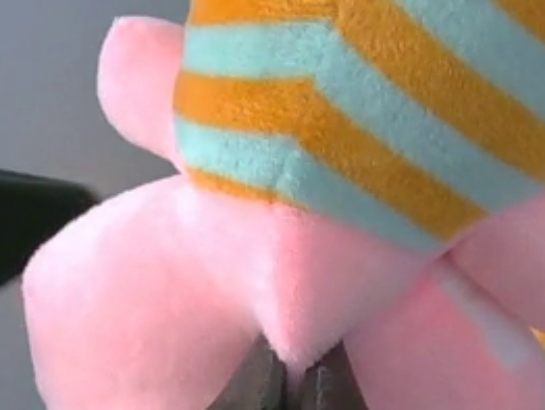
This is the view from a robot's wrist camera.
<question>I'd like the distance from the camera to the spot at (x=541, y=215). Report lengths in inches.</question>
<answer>~5.4 inches</answer>
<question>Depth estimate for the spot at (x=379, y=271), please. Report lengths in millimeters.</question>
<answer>~131 millimeters</answer>
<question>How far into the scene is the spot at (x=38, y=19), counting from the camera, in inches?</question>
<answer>~31.8 inches</answer>
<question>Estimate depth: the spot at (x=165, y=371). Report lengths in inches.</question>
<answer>~5.9 inches</answer>
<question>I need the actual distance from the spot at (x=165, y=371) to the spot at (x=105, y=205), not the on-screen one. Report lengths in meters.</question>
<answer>~0.039 meters</answer>
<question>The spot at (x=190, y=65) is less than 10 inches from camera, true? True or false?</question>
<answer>true</answer>
